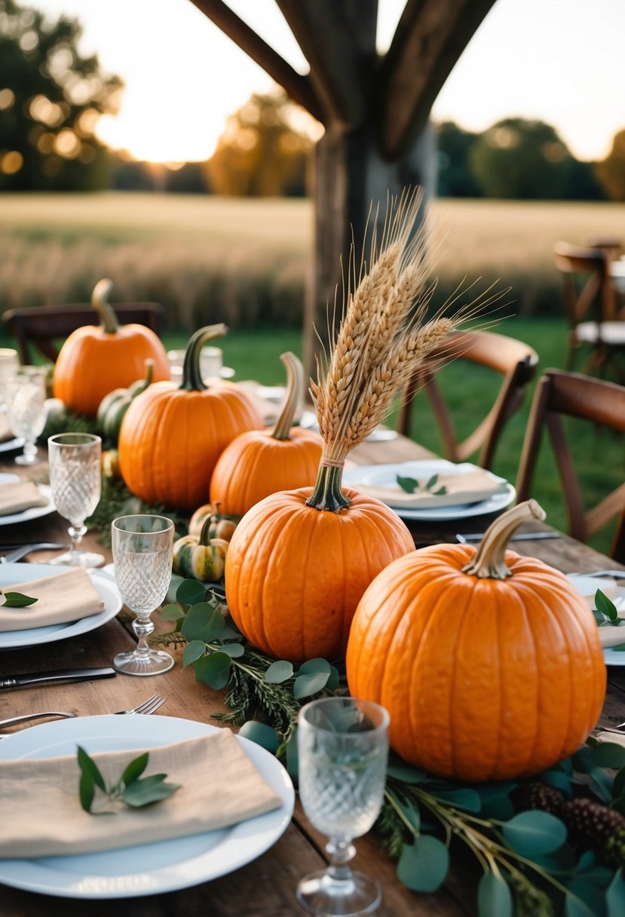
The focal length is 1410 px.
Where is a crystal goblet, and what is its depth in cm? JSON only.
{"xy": [142, 584], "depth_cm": 157.9}
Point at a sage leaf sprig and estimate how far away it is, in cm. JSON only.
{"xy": [122, 786], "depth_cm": 132.9}
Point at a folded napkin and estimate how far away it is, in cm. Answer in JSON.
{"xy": [428, 500], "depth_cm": 203.6}
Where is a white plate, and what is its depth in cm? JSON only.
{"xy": [429, 471], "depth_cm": 220.0}
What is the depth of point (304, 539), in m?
1.560
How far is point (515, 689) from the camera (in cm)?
135.8
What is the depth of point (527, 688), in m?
1.359
